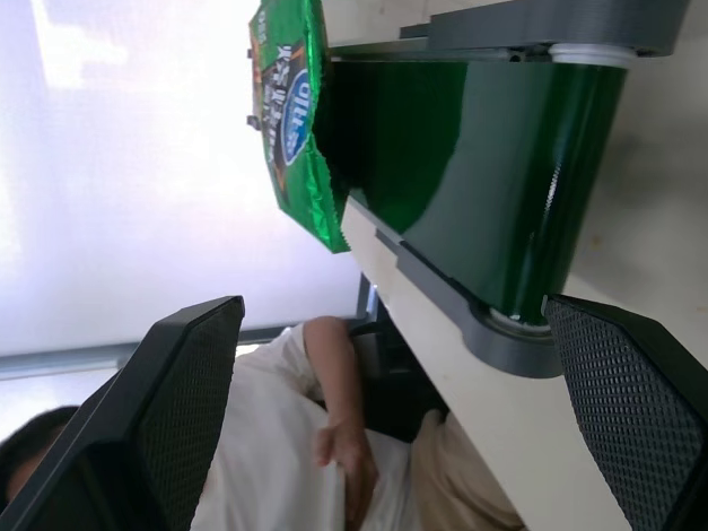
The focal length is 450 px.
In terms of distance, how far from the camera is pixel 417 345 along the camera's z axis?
14.40 inches

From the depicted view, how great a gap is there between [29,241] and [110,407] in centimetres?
105.2

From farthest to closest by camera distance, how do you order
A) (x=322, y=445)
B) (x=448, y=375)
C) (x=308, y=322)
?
1. (x=308, y=322)
2. (x=322, y=445)
3. (x=448, y=375)

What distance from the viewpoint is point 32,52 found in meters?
0.76

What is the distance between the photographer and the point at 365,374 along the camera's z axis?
832 mm

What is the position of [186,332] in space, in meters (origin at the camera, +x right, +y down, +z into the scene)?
(-0.028, 0.011, 0.075)

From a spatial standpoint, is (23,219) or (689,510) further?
(23,219)

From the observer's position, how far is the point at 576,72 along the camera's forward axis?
0.331 ft

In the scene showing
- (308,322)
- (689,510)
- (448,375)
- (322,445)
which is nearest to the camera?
(689,510)

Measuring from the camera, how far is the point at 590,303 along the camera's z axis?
8.9cm

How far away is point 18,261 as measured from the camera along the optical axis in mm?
909

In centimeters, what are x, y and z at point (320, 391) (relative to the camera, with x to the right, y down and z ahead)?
(-6.6, 24.3, 85.2)

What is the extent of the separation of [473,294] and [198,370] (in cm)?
9.1

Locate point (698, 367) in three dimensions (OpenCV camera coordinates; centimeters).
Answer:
(5.2, 1.5, 6.6)

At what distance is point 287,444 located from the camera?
70.1 cm

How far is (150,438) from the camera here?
6.0cm

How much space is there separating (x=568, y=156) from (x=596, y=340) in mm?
48

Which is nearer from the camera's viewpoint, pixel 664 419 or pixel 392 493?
pixel 664 419

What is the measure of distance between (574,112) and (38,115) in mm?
971

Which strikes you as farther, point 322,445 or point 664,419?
point 322,445

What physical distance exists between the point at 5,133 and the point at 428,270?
3.118 feet

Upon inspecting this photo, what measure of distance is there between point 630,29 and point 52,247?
1.07m

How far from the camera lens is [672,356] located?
0.224 ft
